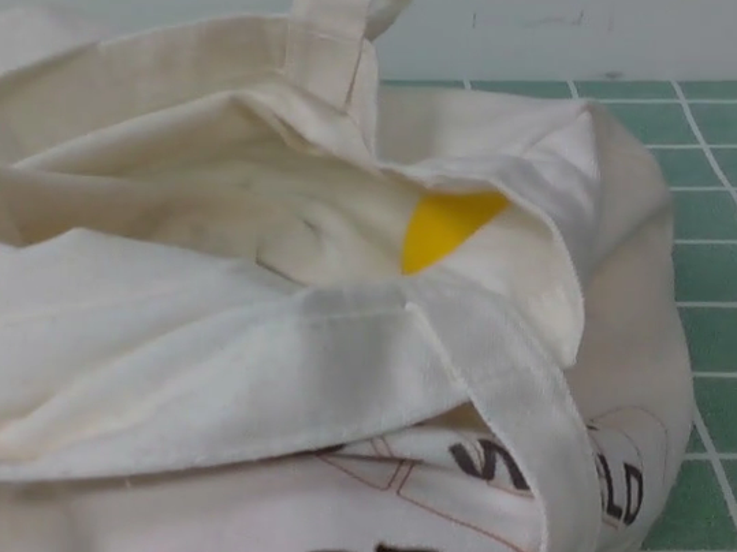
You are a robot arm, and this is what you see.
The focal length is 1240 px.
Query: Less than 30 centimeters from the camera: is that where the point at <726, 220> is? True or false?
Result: False.
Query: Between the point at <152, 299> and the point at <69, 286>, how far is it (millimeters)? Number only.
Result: 22
